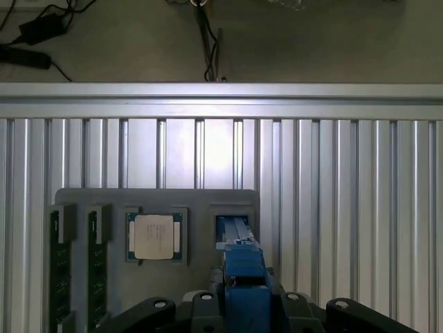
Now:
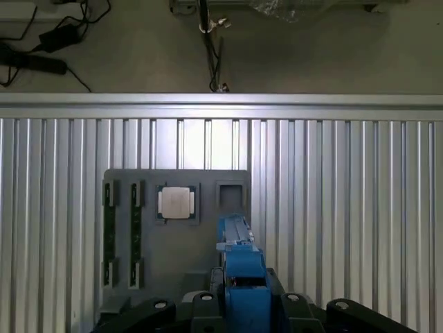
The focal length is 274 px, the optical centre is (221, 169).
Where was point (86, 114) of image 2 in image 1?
[32, 111]
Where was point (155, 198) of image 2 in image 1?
[125, 229]
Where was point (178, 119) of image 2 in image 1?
[158, 119]
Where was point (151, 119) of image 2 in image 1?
[121, 119]
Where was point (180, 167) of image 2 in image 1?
[161, 184]
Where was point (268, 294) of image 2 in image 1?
on the gripper
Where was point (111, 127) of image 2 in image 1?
[65, 129]
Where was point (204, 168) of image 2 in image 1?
[195, 185]
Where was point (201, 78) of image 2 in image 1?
[198, 72]
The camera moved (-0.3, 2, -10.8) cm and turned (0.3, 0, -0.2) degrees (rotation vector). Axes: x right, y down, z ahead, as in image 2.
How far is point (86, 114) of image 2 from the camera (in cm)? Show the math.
In image 1: (32, 111)
Lens distortion: small
Without the rotation = (32, 111) rotated by (-0.3, 0, 0.2) degrees = (32, 112)
Parallax in x = 32 - 86 = -54 px
Pixels from centre = 32 - 221 = -189 px
Depth = (focal length * move right - pixels from centre * move ahead) / parallax = (274 * (-0.3) - (-189) * (-10.8)) / (-54) = (-82.2 - 2041.2) / (-54) = -2123.4 / (-54) = 39.3 cm
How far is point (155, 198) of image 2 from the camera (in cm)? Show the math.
In image 1: (125, 229)
Lens distortion: small
Without the rotation = (125, 229) rotated by (-0.3, 0, 0.2) degrees = (125, 230)
Parallax in y = 230 - 198 = 32 px
Pixels from centre = 230 - 169 = 61 px
Depth = (focal length * move down - pixels from centre * move ahead) / parallax = (274 * 2 - 61 * (-10.8)) / 32 = (548 - (-658.8)) / 32 = 1206.8 / 32 = 37.7 cm
